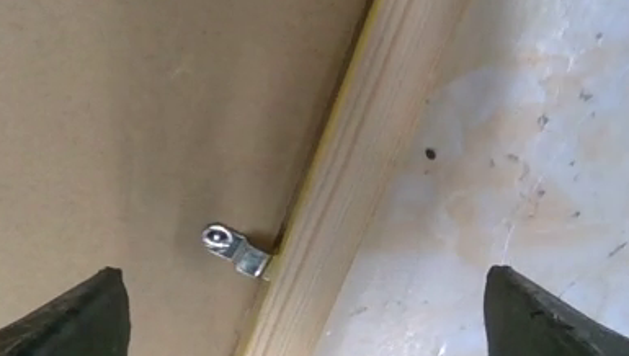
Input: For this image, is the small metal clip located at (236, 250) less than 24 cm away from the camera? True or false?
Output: true
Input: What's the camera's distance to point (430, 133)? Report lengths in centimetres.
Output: 15.9 cm
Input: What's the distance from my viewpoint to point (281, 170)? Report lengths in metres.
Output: 0.161 m
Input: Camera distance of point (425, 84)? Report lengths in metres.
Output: 0.138 m
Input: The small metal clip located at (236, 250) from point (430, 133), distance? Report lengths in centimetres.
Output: 5.3 cm
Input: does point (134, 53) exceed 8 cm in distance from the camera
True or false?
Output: true
